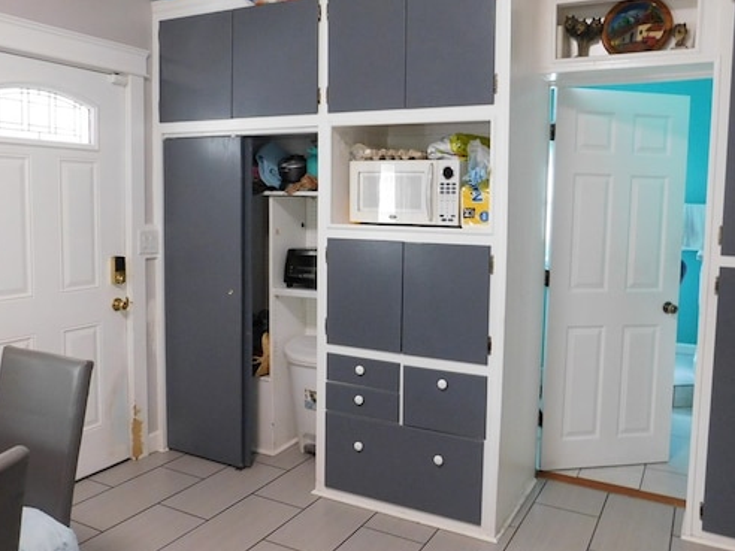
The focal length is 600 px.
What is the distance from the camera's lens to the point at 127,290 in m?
3.23

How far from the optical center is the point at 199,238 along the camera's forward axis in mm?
3182

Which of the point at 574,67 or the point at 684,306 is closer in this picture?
the point at 574,67

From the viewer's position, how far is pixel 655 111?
9.64 feet

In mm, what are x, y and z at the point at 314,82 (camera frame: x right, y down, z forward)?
(-242, -887, 2755)

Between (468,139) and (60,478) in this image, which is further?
(468,139)

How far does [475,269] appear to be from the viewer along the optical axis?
2.45m

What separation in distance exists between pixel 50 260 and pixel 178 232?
2.07ft

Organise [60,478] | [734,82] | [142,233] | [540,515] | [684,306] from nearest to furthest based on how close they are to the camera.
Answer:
[60,478] → [734,82] → [540,515] → [142,233] → [684,306]

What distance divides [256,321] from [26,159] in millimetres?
1381

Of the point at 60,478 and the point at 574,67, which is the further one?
the point at 574,67

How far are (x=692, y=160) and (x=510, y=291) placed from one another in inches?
107

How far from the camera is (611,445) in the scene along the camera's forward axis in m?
3.13

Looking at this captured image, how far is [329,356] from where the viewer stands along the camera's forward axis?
9.38ft

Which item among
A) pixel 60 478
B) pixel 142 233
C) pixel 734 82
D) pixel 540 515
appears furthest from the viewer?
pixel 142 233

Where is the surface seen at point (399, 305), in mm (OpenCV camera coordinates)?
(142, 129, 2643)

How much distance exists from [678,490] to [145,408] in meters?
2.75

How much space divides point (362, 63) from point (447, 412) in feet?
5.11

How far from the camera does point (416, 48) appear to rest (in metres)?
2.49

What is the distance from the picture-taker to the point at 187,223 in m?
3.22

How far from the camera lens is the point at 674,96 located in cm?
295

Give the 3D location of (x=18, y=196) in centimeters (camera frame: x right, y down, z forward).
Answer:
(-153, -35, 270)

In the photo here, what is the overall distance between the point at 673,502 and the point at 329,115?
94.0 inches
